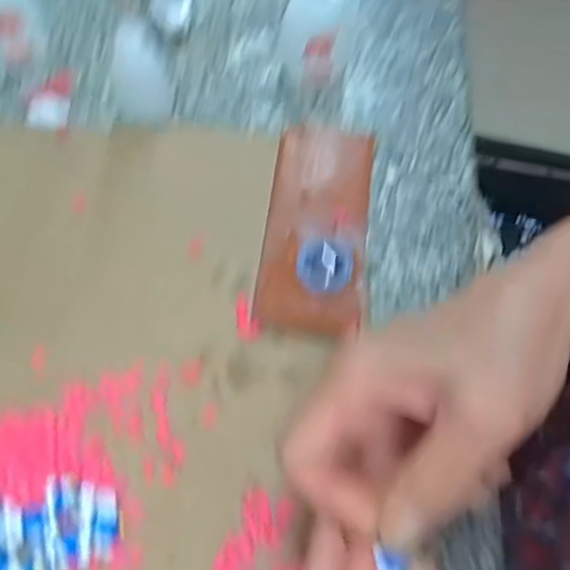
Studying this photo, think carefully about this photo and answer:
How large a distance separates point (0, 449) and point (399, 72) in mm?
336

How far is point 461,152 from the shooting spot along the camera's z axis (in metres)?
0.388

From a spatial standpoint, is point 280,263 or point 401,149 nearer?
point 280,263

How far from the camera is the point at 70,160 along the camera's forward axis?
1.203 ft

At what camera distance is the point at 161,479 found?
0.289 m

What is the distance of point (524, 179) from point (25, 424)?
33.65 inches

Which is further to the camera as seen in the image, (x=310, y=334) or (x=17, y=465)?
(x=310, y=334)

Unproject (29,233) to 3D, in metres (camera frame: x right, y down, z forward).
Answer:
(-0.154, -0.031, 0.365)

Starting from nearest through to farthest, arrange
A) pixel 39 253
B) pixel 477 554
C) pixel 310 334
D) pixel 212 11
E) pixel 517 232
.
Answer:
pixel 477 554 < pixel 310 334 < pixel 39 253 < pixel 212 11 < pixel 517 232

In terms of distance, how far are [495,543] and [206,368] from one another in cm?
16.1

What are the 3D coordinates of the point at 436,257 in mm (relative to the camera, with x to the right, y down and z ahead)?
(89, -16, 355)

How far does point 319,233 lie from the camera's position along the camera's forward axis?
1.120 feet

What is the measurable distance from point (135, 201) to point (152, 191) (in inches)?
0.46

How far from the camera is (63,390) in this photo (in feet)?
1.012

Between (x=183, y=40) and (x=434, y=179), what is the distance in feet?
0.657

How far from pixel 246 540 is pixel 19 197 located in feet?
0.772

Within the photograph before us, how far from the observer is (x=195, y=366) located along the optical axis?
310 millimetres

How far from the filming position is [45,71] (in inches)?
16.52

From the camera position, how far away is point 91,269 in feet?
1.218

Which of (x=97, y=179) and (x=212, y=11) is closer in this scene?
(x=97, y=179)

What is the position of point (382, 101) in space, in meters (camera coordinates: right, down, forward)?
(0.065, -0.122, 0.405)

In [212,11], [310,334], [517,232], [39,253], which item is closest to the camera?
[310,334]

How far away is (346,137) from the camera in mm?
390
